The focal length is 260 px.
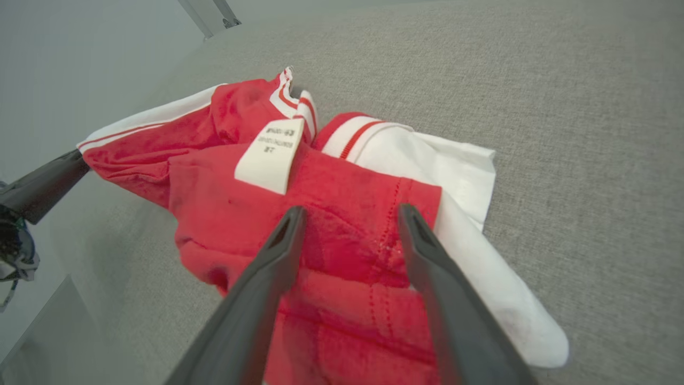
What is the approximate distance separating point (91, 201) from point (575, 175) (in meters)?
0.47

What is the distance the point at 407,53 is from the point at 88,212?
40.7 centimetres

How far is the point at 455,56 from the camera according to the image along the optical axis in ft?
0.69

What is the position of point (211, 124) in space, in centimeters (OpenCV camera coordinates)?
(-11.1, -5.8, 22.4)

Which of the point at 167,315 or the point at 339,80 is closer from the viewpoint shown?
the point at 167,315

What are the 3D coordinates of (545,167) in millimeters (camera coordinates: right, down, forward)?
(108, -13, 137)

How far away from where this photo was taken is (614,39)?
0.17 meters

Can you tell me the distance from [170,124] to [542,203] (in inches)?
10.74

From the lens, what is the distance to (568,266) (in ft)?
0.36

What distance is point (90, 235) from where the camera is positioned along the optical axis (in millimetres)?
289

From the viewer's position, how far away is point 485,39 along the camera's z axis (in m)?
0.21

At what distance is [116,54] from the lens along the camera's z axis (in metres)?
0.69

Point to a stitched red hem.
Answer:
[347,241]

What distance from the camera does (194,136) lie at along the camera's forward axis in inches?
8.74

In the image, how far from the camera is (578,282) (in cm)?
10.7

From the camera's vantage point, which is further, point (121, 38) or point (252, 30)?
point (121, 38)

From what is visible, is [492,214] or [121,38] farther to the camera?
[121,38]

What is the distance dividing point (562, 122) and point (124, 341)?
34.8cm
